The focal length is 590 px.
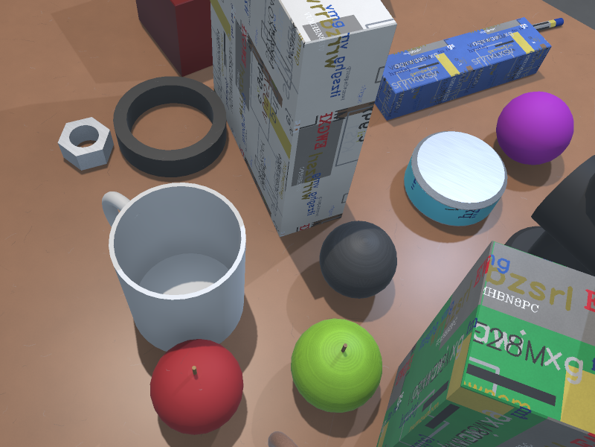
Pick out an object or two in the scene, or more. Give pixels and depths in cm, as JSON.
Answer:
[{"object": "box", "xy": [459, 66], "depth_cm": 57.2}, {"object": "can", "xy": [454, 178], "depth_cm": 50.4}, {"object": "mug", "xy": [178, 260], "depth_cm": 47.4}]

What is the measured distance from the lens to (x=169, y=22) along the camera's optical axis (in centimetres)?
54.2

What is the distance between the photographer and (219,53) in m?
0.51

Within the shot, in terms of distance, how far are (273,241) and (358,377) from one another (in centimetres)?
15.1

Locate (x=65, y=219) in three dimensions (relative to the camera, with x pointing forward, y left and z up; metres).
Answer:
(0.489, 0.192, 0.003)

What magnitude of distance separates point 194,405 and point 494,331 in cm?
19.8

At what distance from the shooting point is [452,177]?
504 mm

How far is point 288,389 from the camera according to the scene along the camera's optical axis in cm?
43.2

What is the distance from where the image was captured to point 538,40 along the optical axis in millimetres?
603

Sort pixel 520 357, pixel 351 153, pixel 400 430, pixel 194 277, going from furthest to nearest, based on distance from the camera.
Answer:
pixel 194 277 > pixel 351 153 > pixel 400 430 > pixel 520 357

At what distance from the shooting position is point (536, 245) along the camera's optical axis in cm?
45.2

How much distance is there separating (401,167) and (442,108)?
3.60 inches

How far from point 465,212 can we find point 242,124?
7.99 inches

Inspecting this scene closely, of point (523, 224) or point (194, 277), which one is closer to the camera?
point (194, 277)

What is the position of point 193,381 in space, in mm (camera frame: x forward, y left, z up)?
(372, 66, -99)

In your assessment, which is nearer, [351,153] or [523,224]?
[351,153]

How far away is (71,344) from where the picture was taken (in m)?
0.43

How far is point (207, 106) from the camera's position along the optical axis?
21.54 inches
